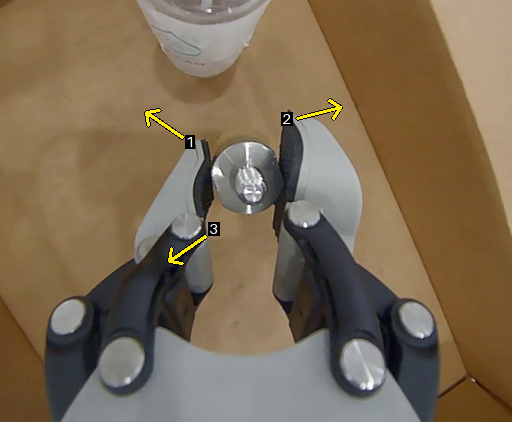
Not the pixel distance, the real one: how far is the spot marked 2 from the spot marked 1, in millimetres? Somewhere around 100 mm.
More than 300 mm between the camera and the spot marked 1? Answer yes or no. No.
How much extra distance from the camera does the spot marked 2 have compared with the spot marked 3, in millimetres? My estimate is 80 mm.
